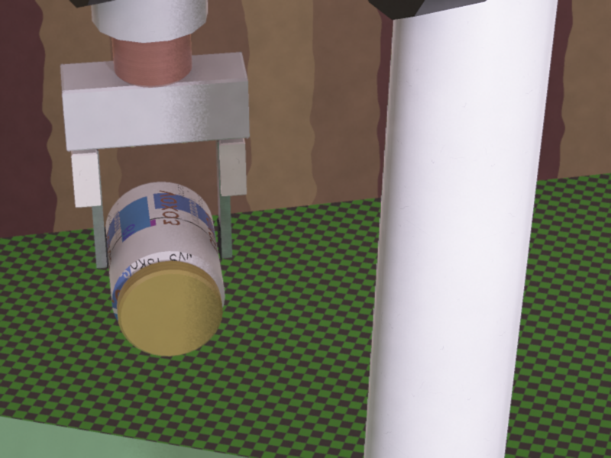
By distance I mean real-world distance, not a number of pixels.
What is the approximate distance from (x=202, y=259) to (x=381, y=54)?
207.8 centimetres

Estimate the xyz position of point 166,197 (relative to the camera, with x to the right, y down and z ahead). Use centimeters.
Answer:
(-9.9, -2.2, 146.7)

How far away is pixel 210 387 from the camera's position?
10.110ft

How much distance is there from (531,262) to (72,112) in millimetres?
2104

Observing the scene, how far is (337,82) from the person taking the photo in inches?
136.53

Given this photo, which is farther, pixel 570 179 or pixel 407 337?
pixel 570 179

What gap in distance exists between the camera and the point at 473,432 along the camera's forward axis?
3.524 ft

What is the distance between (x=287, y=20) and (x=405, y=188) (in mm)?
2416

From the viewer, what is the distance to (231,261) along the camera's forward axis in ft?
11.17

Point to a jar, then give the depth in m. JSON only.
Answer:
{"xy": [164, 269], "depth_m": 1.395}

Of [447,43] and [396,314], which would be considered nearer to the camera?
[447,43]

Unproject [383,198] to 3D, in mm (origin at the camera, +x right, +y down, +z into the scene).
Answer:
(39, -15, 1029)

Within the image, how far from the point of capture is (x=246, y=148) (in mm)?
3492

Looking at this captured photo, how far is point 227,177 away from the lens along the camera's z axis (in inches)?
55.57

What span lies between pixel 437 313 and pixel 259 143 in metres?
2.47

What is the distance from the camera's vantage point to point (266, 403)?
3.04m

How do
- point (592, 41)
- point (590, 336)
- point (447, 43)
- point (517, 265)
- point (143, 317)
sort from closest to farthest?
point (447, 43) → point (517, 265) → point (143, 317) → point (590, 336) → point (592, 41)

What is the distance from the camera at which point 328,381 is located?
3095mm
